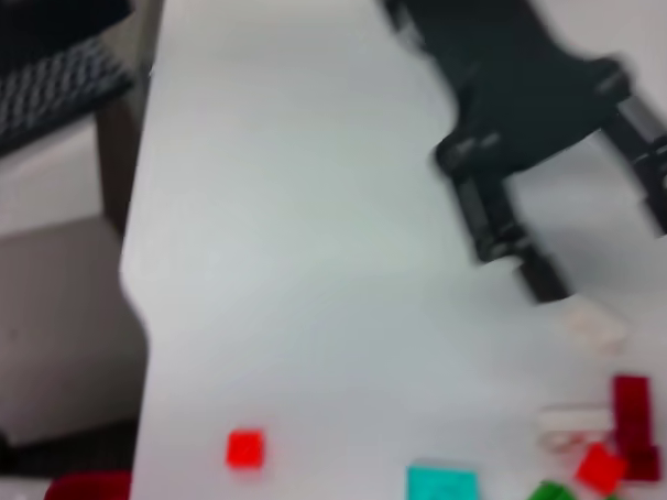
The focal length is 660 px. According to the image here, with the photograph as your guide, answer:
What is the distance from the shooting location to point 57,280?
73.2 cm

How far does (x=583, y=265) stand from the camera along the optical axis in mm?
359

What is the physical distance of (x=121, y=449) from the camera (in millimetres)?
1050

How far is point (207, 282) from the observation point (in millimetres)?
374

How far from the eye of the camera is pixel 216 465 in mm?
314

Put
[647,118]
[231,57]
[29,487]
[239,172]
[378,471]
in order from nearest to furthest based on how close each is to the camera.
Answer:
[647,118] → [378,471] → [239,172] → [231,57] → [29,487]

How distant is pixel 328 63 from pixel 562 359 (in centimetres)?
26.2

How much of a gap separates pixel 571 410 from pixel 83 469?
92.7 centimetres

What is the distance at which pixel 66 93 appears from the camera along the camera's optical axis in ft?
2.41

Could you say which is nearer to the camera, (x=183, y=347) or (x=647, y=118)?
(x=647, y=118)

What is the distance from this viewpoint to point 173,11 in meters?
0.52

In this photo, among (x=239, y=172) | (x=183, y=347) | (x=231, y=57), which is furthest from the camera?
(x=231, y=57)

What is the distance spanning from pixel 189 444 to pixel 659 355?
0.23 m

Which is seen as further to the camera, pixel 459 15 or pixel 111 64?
pixel 111 64

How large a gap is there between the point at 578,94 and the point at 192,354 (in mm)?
222

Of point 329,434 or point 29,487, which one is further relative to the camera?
point 29,487

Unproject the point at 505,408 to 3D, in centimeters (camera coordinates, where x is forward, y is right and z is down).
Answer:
(31.7, 8.2, 7.5)

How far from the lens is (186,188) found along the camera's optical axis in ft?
1.36

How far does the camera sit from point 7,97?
0.74m

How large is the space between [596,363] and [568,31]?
256 millimetres

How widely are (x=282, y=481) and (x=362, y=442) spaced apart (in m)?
0.04

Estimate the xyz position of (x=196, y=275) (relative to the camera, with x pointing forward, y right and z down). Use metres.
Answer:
(0.377, -0.077, 0.015)

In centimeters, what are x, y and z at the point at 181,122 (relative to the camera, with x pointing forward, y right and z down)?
(44.9, -10.2, -8.5)
